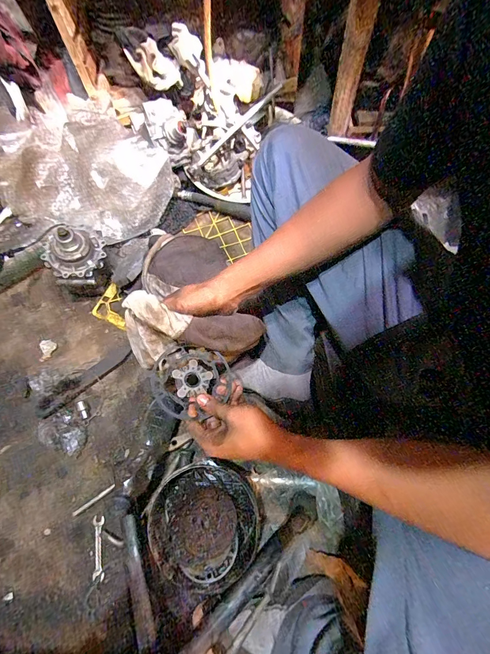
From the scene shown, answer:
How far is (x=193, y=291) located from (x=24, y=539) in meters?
0.59

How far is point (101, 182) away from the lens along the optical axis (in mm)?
789

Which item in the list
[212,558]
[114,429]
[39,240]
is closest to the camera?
[212,558]

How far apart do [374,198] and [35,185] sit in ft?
2.81

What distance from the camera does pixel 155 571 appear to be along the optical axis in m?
0.54

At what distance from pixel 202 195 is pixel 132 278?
1.114 feet

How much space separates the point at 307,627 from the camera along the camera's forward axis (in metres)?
0.46

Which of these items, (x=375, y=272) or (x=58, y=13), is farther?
(x=58, y=13)

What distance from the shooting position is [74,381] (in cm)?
72.9

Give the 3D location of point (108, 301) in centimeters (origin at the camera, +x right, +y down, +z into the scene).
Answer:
(-33.9, -6.4, 81.6)

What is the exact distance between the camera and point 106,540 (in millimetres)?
615

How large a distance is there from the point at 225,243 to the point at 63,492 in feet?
2.20

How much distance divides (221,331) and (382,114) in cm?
73.6

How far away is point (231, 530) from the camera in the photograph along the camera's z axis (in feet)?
1.86

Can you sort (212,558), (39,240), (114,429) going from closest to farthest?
(212,558)
(114,429)
(39,240)

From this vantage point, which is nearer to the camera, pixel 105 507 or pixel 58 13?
pixel 105 507

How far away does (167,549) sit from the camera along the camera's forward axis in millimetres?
560

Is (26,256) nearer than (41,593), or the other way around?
(41,593)

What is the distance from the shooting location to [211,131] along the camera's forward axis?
88.0cm

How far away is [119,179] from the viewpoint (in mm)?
791

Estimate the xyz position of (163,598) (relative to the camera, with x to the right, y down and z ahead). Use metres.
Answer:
(-0.130, 0.431, 0.523)

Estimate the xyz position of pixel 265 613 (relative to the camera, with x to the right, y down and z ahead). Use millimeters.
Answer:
(33, 466, 535)

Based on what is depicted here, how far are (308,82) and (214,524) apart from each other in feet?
3.85
